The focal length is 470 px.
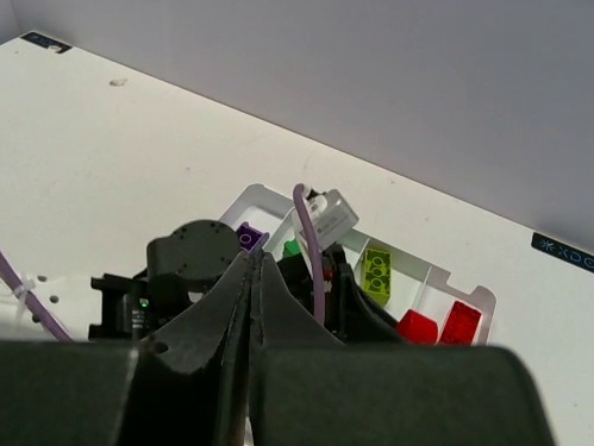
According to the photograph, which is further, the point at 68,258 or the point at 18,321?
the point at 68,258

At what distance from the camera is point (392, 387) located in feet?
0.11

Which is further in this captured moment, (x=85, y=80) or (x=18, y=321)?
(x=85, y=80)

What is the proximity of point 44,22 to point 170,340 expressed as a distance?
3.323ft

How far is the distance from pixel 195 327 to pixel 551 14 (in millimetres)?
565

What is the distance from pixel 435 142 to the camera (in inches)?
26.05

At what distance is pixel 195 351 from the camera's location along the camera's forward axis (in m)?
0.07

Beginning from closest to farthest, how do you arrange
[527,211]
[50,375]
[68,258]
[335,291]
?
[50,375] < [335,291] < [68,258] < [527,211]

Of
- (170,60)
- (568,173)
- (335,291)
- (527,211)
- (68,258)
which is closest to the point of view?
(335,291)

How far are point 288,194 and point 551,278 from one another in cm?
36.3

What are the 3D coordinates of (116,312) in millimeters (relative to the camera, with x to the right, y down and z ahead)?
(-143, 70, 363)

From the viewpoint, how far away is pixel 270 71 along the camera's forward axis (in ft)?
2.33

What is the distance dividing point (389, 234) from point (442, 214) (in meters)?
0.09

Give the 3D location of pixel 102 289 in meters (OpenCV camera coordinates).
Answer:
(-0.156, 0.054, 0.368)

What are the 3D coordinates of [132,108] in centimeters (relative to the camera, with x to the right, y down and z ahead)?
(-27.4, -19.0, 76.0)

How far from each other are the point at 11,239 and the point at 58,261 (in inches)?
2.88

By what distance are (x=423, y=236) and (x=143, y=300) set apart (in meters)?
0.40

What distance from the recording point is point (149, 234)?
1.926ft

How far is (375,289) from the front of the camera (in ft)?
1.78

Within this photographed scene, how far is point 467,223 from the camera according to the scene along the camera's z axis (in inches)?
26.31

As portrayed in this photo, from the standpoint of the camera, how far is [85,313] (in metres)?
0.35

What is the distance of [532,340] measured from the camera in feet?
1.81

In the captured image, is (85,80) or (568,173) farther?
(85,80)
